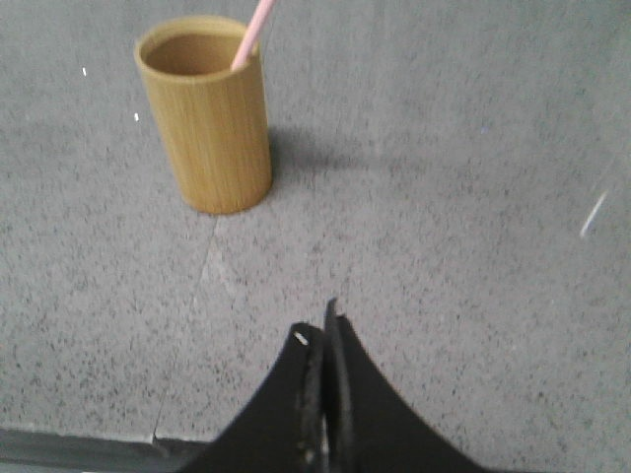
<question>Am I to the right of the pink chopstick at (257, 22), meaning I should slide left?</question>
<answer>yes</answer>
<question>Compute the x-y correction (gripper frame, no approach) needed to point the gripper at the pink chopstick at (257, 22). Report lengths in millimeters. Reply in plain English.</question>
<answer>The alignment correction needed for the pink chopstick at (257, 22) in the tool frame is 37 millimeters to the left and 82 millimeters up.</answer>
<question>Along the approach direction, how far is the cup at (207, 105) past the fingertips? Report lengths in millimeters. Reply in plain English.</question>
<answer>The gripper's remaining advance to be level with the cup at (207, 105) is 220 millimeters.</answer>
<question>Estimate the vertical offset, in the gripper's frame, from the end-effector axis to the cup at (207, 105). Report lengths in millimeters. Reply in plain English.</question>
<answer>For the arm to point straight at the cup at (207, 105), its up/down shift in gripper coordinates is 33 millimeters up.</answer>
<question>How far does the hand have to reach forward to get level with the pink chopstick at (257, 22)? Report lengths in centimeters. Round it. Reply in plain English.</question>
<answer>Depth-wise, along the approach, the pink chopstick at (257, 22) lies in front of the fingers by 22 centimeters.</answer>
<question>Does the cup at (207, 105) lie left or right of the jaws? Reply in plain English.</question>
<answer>To reach the cup at (207, 105), the hand has to go left.</answer>
